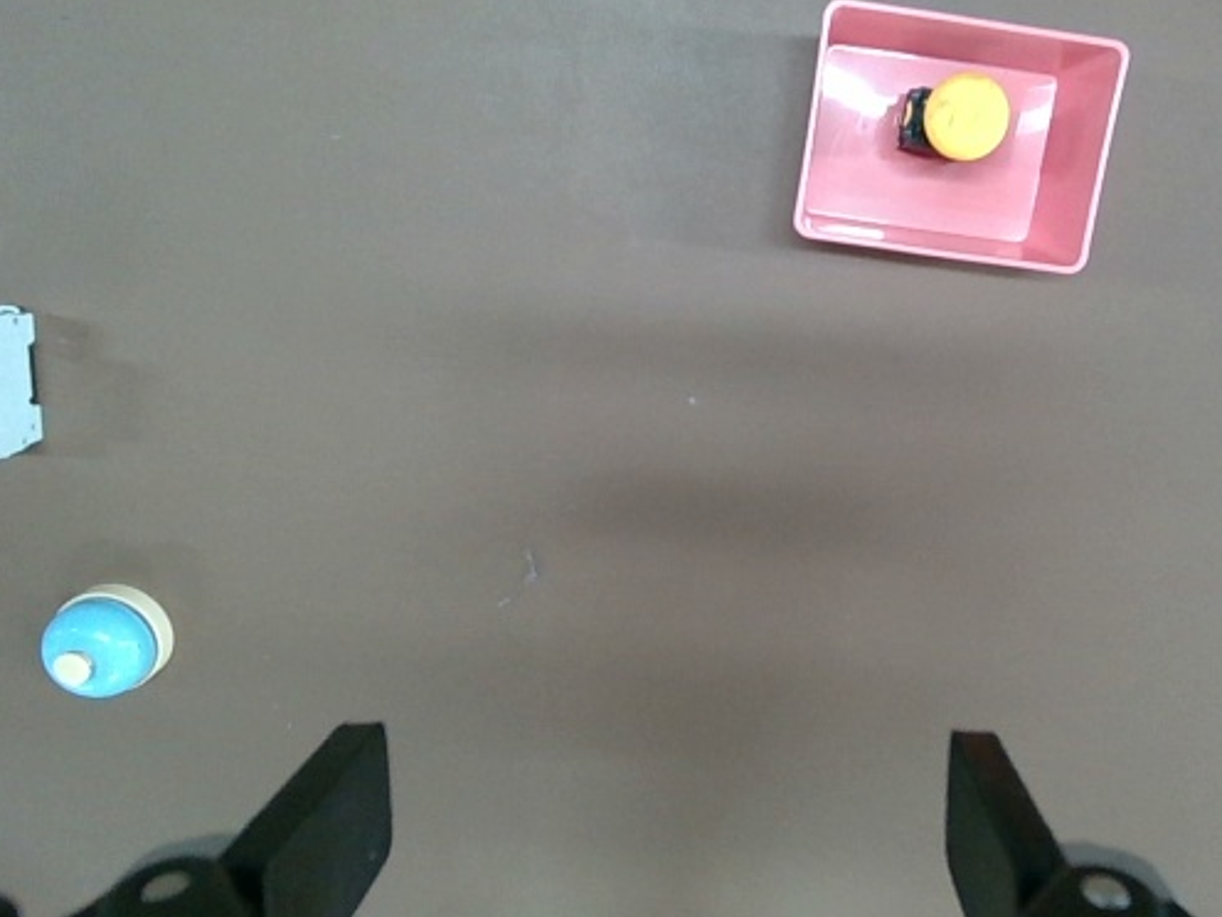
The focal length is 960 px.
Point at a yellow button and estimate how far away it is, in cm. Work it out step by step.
Location: (967, 107)
Edges: (967, 72), (967, 161)
Size in pixels = 161 - 72 = 89 px
Physical size: about 3.9 cm
Depth = focal length * physical size / size in pixels = 960 * 3.9 / 89 = 42.1 cm
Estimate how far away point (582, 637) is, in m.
0.576
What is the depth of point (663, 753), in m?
0.595
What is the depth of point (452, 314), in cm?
53.0
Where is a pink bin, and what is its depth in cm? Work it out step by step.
Location: (1016, 208)
Edges: (812, 116), (1104, 159)
Size in pixels = sqrt((1104 - 812)^2 + (159 - 116)^2) = 295 px
Physical size: about 15.2 cm
Depth = focal length * physical size / size in pixels = 960 * 15.2 / 295 = 49.5 cm
